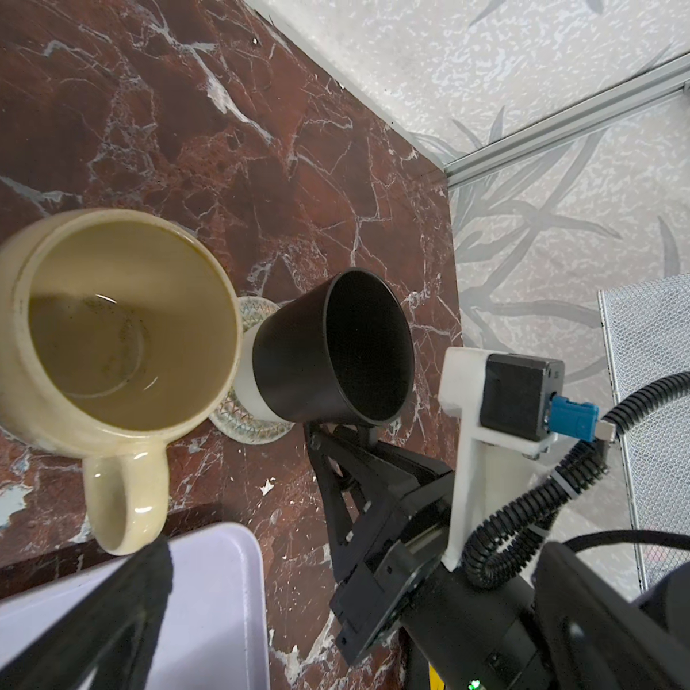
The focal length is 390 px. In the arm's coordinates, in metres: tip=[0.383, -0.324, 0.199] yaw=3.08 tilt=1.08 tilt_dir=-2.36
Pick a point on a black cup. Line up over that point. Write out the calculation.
Black cup: at (310, 382)
Spot straight below the gripper: (131, 517)
Offset right in the image ≈ 0.073 m
Offset up in the image ≈ 0.061 m
Image right, in the arm's axes = (cos(yaw), sin(yaw)) = (cos(3.08), sin(3.08)) = (-0.998, 0.062)
Image up, in the arm's axes = (-sin(yaw), cos(yaw)) = (-0.062, -0.998)
Move = offset right × image right + offset up × image up = 0.073 × (-0.998, 0.062) + 0.061 × (-0.062, -0.998) = (-0.077, -0.056) m
New position = tip + move = (0.383, -0.324) + (-0.077, -0.056) = (0.306, -0.380) m
Distance to move = √((-0.077)² + (-0.056)²) = 0.095 m
Lined up before moving (within 0.02 m)? 0.095 ≥ 0.02, so no
